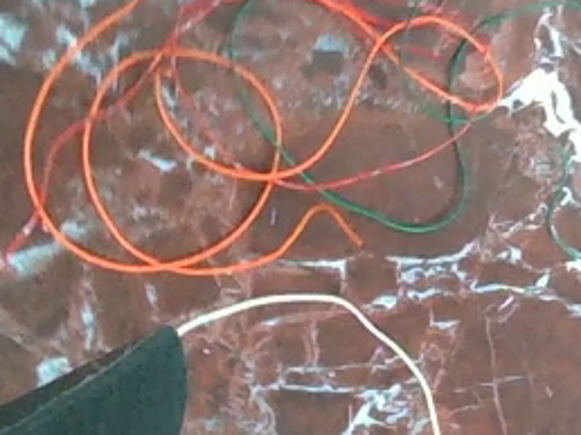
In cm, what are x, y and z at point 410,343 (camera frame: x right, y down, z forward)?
(5.7, 5.9, 41.0)

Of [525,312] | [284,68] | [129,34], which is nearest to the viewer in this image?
[129,34]

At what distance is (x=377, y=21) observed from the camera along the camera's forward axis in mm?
431

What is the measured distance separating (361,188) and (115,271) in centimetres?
11.9

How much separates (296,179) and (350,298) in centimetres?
5.9

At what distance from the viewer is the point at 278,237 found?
0.390m

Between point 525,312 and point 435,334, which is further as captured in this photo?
point 525,312

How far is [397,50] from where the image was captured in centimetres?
43.3

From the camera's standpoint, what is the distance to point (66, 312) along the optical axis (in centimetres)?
34.8

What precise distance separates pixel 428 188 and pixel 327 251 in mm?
66

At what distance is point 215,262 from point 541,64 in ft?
0.727

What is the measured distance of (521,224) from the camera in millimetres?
451

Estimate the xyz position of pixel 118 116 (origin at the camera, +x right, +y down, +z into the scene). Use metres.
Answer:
(-0.066, -0.040, 0.369)

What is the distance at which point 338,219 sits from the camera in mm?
404

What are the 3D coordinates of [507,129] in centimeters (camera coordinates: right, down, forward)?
(11.5, -4.7, 45.7)

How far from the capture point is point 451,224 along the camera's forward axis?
43.2 centimetres

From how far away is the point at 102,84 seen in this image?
36.8cm

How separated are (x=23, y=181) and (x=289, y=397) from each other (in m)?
0.136

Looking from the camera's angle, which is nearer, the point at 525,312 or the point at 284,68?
the point at 284,68

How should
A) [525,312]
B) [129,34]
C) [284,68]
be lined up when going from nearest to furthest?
[129,34]
[284,68]
[525,312]

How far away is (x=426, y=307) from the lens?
0.417 meters

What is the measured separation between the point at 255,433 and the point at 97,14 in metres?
0.181
